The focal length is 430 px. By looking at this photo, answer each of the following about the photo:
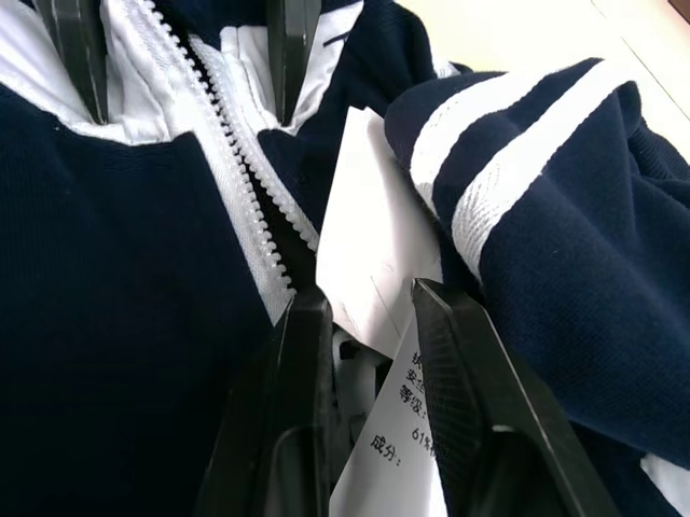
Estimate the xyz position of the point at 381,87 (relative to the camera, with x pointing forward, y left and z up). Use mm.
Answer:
(149, -15, 60)

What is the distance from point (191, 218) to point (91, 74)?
0.051 metres

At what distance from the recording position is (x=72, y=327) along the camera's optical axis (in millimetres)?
89

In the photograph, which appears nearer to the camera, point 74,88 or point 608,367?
point 608,367

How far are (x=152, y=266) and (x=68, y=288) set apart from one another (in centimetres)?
1.8

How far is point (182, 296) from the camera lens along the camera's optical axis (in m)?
0.098

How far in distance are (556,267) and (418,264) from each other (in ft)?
0.111

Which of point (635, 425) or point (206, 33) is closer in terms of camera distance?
point (635, 425)

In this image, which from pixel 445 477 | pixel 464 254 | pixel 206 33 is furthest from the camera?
pixel 206 33

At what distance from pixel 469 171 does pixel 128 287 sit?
8.1 centimetres

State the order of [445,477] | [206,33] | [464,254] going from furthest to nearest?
[206,33]
[464,254]
[445,477]

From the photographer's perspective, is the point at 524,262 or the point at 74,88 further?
the point at 74,88

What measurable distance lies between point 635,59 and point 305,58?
0.285m

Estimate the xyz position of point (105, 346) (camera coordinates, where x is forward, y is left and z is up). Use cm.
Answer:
(8.9, 4.9, -1.9)

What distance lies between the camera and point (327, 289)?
9.4cm

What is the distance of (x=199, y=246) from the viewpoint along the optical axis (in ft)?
0.345

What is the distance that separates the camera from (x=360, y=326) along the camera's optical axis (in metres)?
0.094

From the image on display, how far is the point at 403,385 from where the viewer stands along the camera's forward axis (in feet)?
0.300

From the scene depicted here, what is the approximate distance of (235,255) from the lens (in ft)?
0.352

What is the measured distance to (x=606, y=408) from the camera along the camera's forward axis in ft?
0.269

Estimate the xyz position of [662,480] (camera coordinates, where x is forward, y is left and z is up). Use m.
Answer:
(0.099, -0.076, -0.053)

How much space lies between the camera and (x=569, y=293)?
0.271 feet

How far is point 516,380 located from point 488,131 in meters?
0.060
